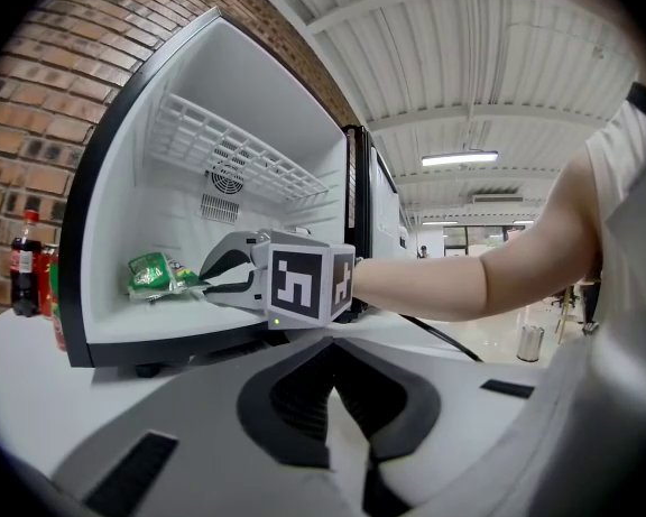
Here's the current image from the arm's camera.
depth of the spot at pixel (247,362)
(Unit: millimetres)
71 mm
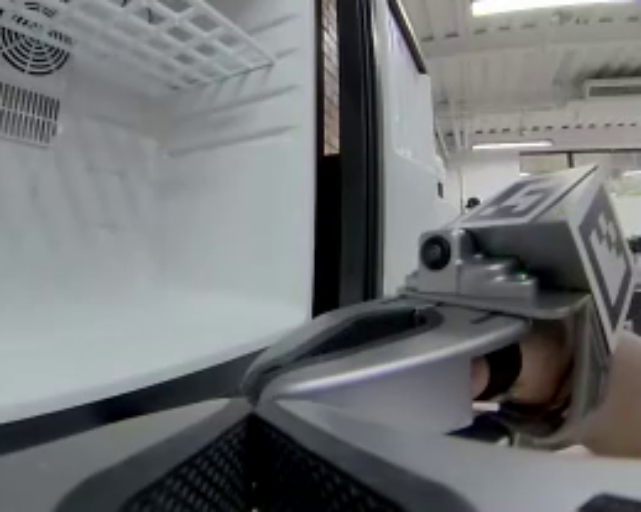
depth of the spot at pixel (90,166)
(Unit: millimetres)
315 mm
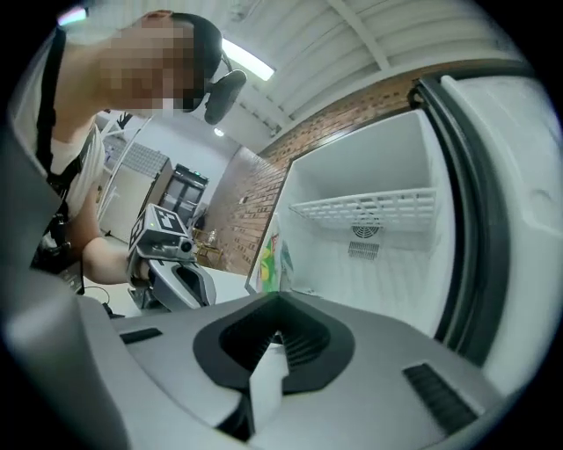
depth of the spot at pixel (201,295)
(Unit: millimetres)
142 mm
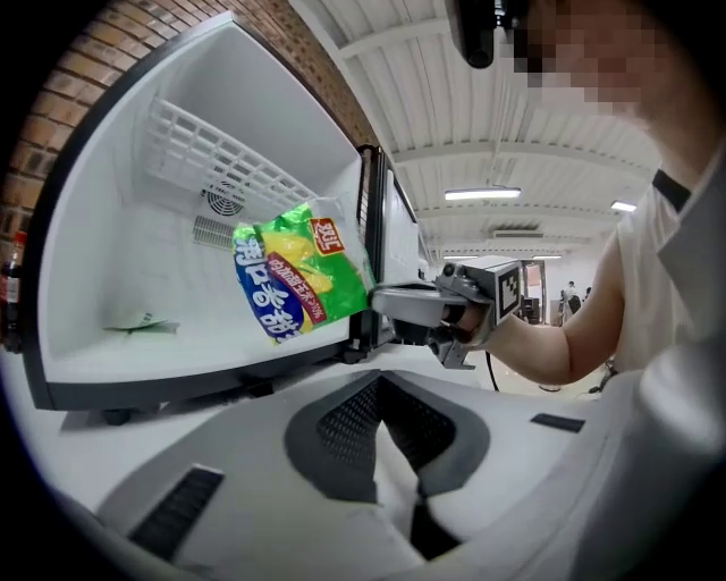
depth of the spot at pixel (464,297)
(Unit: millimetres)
177 mm
